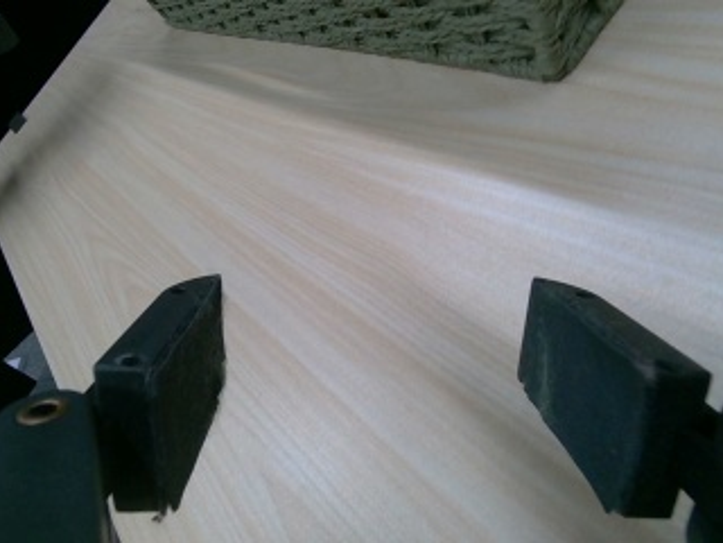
what's the real distance pixel (188, 268) to pixel (457, 256)
a. 2.8 in
b. 5.9 in
b

How far into the scene is pixel (337, 498), counting from the camera?
a. 6.3 in
b. 9.8 in
a

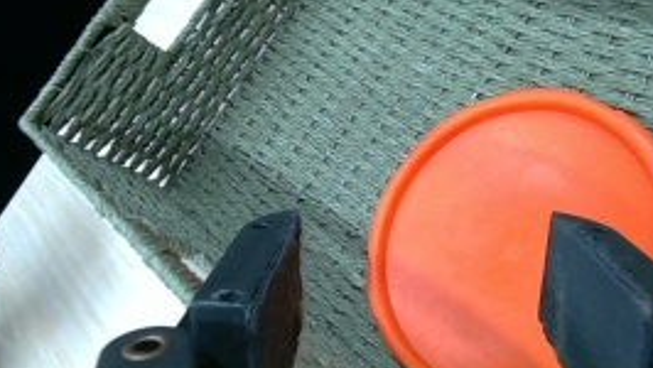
what's the real distance pixel (261, 276) to pixel (649, 60)
a. 10.0 in
b. 5.4 in
c. 18.3 in
a

How far into the scene is pixel (408, 175), counting from the camera?
a. 3.2 in
b. 4.9 in
c. 11.0 in
d. 7.3 in
c

